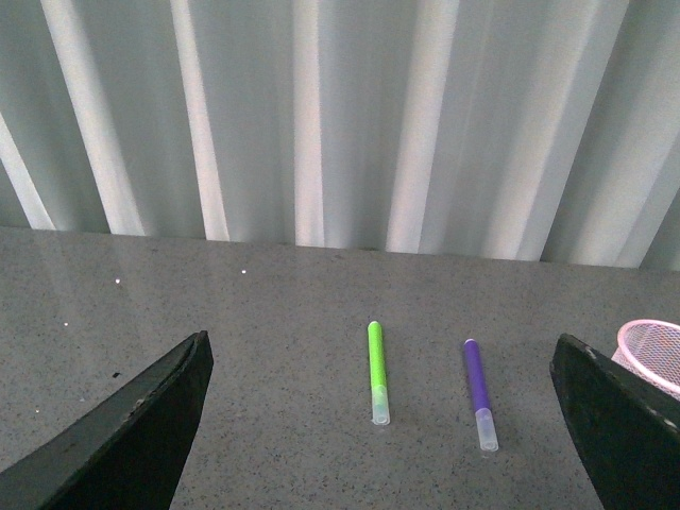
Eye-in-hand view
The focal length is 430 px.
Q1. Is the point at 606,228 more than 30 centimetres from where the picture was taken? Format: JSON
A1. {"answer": true}

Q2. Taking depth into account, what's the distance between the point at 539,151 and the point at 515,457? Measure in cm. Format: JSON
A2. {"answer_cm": 40.2}

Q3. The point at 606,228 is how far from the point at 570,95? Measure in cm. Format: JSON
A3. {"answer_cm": 23.2}

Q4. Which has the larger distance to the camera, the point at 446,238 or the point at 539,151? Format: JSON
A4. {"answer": "point at 446,238"}

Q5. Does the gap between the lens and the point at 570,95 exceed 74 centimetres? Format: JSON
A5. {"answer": false}

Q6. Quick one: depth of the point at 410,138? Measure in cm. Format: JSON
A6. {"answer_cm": 57.9}

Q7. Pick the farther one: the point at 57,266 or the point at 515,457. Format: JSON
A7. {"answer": "point at 57,266"}

